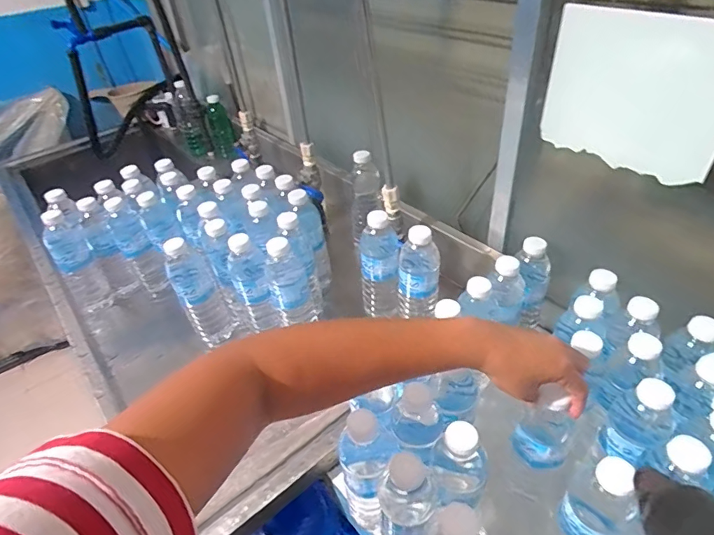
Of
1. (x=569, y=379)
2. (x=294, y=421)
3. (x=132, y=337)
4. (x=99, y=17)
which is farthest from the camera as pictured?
(x=99, y=17)

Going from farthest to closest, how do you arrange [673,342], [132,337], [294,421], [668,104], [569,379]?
1. [132,337]
2. [294,421]
3. [673,342]
4. [668,104]
5. [569,379]

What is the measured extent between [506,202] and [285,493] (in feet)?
1.75

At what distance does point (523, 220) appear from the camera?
72.4 cm

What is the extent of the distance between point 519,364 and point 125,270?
777mm

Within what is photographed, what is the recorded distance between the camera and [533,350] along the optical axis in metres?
0.42

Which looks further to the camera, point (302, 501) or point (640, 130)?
point (302, 501)

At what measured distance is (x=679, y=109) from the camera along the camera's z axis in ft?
1.59

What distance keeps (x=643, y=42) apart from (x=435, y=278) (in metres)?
0.37

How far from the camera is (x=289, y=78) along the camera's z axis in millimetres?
1249

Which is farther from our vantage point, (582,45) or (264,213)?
(264,213)

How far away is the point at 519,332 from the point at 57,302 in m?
0.90

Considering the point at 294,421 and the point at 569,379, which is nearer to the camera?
the point at 569,379

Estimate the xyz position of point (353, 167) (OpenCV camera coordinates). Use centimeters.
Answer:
(-0.6, -18.9, 84.9)

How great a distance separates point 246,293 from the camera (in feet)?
2.27

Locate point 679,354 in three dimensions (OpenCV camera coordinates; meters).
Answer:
(0.382, 0.103, 0.531)

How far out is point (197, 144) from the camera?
1413mm

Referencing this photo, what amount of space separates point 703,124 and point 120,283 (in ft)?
3.17

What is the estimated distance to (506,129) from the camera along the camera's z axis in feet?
2.14

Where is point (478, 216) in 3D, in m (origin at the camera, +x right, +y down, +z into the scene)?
(0.233, -0.097, 0.861)

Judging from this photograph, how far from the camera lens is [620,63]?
51.3 cm

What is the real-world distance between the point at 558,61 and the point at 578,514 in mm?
515

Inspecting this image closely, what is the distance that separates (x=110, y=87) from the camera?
179.5 centimetres
